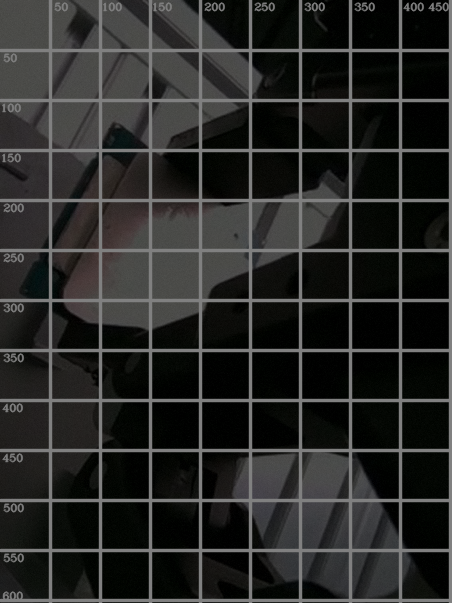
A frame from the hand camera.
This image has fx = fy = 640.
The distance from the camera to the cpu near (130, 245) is 14.5 cm.
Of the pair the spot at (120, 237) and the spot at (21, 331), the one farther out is the spot at (21, 331).
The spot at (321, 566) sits 34.1 cm from the camera.
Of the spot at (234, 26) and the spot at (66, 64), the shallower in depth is the spot at (66, 64).
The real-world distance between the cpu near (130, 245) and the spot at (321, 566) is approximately 25.9 cm.
